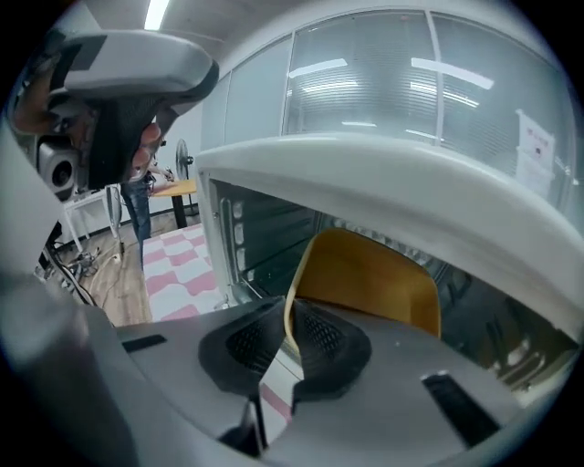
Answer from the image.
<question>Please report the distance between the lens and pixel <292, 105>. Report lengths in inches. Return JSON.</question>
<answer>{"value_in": 35.0}</answer>
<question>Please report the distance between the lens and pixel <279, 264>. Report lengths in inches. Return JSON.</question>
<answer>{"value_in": 11.3}</answer>
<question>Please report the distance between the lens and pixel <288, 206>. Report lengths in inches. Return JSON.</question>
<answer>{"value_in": 9.8}</answer>
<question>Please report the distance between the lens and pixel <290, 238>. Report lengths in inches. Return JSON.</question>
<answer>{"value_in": 11.3}</answer>
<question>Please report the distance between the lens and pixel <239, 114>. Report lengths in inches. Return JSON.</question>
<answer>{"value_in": 50.4}</answer>
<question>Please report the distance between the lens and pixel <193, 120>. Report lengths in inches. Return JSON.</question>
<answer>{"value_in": 75.6}</answer>
